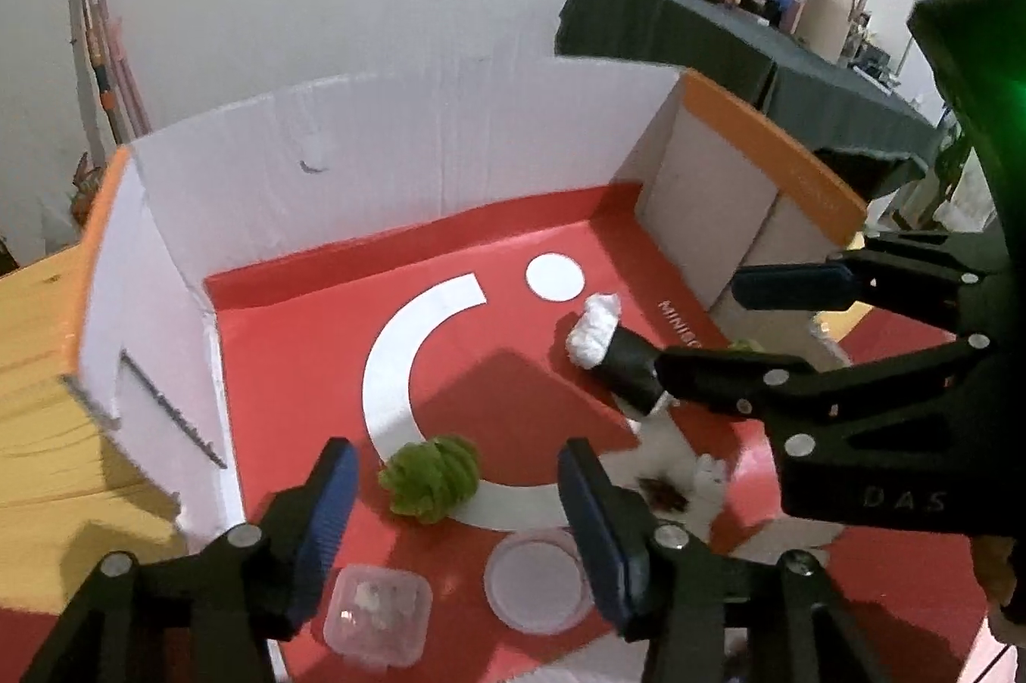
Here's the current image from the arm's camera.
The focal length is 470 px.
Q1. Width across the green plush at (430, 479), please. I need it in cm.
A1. 3.4 centimeters

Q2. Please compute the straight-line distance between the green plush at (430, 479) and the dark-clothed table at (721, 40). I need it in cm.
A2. 89.7 centimeters

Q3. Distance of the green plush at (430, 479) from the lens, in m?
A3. 0.155 meters

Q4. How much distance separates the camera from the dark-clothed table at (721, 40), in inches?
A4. 24.8 inches

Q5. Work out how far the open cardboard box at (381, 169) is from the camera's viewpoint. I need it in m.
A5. 0.198 meters

